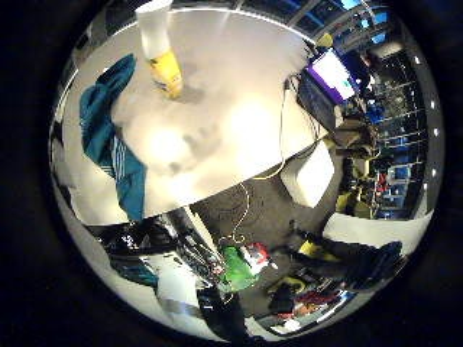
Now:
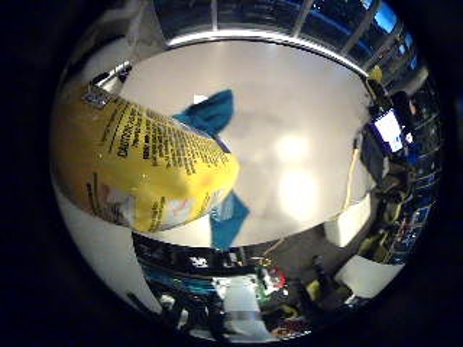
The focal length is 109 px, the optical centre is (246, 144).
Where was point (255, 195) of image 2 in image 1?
[149, 148]
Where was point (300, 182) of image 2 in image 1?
[203, 125]
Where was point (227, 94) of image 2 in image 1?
[129, 58]
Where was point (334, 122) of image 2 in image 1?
[254, 63]
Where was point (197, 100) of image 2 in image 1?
[105, 72]
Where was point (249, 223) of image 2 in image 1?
[150, 183]
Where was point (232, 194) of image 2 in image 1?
[124, 149]
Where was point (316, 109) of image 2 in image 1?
[228, 53]
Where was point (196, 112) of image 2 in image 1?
[104, 83]
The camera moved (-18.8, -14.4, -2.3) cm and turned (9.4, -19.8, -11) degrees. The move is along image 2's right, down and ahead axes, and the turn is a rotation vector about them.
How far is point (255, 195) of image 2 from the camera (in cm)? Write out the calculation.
In image 1: (149, 148)
Lens distortion: too large to triangulate
Depth by eye ≈ 31.4 cm
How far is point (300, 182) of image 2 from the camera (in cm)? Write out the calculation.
In image 1: (203, 125)
Lens distortion: too large to triangulate
Depth by eye ≈ 33.6 cm
